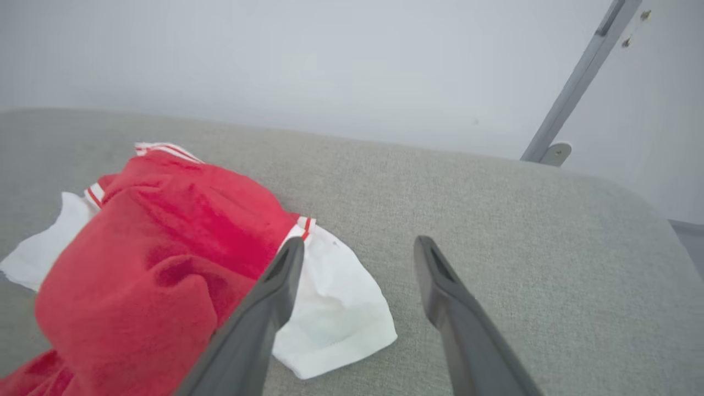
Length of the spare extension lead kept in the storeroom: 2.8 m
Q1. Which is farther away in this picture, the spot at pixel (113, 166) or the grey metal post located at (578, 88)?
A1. grey metal post located at (578, 88)

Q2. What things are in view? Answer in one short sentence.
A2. There is a crumpled fabric item, a surface, a pale wall, a metal post and two gripper fingers.

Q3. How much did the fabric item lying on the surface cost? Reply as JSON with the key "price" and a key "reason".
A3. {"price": null, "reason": "The price can't be told from the photo."}

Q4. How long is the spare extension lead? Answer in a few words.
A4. 2.8 m

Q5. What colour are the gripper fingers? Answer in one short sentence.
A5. The gripper fingers are dark grey.

